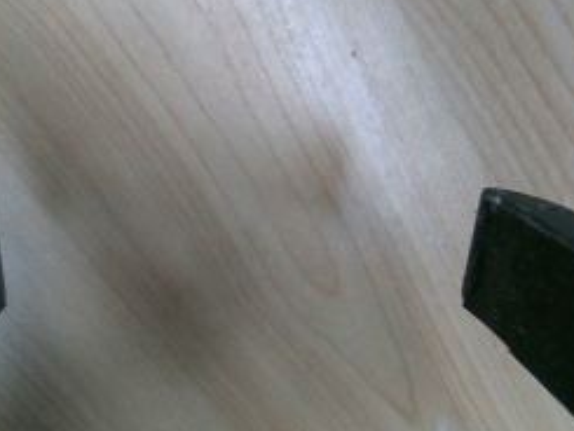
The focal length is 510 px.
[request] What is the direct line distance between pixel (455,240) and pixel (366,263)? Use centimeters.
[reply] 2.4
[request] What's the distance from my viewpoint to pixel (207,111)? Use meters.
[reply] 0.111
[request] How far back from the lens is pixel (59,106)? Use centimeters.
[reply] 10.2
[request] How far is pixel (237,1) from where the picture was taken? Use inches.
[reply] 4.2
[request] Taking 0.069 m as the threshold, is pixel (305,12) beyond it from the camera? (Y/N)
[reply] Y
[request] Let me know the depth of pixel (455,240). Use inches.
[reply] 5.5
